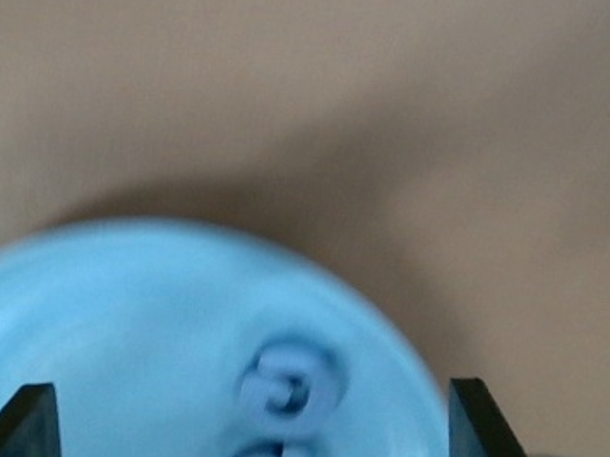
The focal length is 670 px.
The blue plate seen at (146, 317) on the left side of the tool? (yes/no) Yes.
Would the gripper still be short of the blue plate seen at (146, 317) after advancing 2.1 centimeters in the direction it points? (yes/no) Yes.
